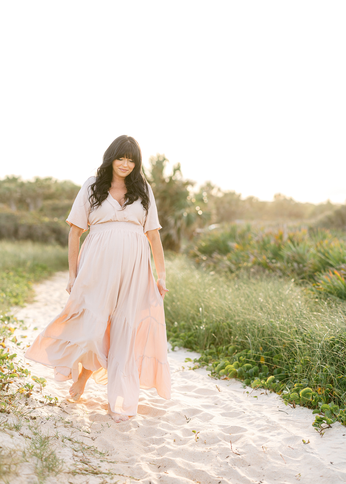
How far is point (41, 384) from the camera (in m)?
3.01
